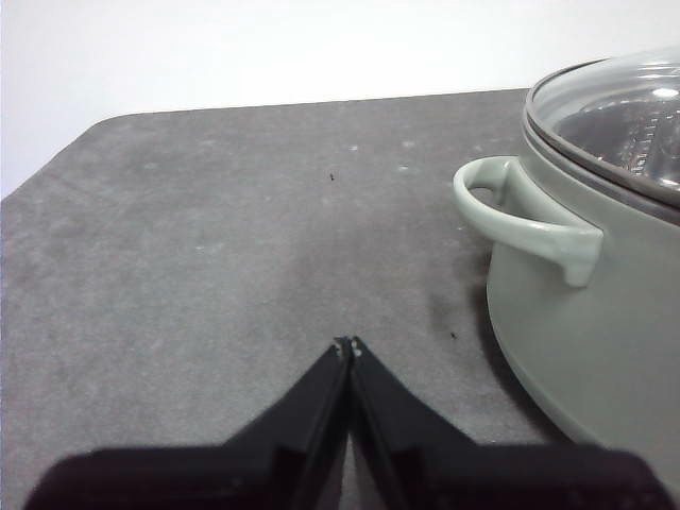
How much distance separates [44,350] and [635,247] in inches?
13.05

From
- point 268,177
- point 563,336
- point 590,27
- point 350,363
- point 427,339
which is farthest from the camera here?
point 590,27

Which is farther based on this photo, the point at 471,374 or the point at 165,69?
the point at 165,69

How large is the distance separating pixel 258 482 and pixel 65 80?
2.759 ft

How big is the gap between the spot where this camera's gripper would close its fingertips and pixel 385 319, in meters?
0.182

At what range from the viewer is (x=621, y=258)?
17.1 cm

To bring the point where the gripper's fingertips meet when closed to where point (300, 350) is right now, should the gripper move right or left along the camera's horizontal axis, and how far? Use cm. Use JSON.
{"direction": "left", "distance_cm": 2.9}

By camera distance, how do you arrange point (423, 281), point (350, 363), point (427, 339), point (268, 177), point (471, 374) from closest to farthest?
point (350, 363), point (471, 374), point (427, 339), point (423, 281), point (268, 177)

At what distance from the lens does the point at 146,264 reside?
38.7 centimetres

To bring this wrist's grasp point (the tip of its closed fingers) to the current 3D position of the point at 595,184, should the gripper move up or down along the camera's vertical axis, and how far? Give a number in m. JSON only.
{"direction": "up", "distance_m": 0.053}

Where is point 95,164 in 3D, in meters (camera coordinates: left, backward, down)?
(0.302, -0.580, -0.109)

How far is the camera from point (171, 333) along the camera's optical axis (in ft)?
1.033

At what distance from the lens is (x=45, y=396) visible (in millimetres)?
277

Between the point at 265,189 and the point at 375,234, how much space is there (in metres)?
0.146

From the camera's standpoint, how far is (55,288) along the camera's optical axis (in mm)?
367

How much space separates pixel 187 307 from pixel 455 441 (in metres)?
0.287

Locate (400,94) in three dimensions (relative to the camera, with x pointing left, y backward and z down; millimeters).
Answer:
(-81, -748, -250)

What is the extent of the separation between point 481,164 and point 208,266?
0.237 meters

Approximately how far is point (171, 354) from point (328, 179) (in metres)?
0.263

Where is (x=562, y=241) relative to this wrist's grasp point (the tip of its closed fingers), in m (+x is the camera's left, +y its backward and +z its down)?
(-0.079, -0.046, -0.032)

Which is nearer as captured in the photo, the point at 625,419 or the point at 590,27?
the point at 625,419

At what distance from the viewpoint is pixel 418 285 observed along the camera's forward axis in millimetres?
340

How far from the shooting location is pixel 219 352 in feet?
0.973

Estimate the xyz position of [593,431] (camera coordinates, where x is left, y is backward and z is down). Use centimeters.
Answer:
(-10.3, -20.3, 7.4)

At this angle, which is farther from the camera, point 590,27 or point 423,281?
point 590,27

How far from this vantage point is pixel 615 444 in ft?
0.640

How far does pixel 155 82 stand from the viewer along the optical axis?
73.2 centimetres
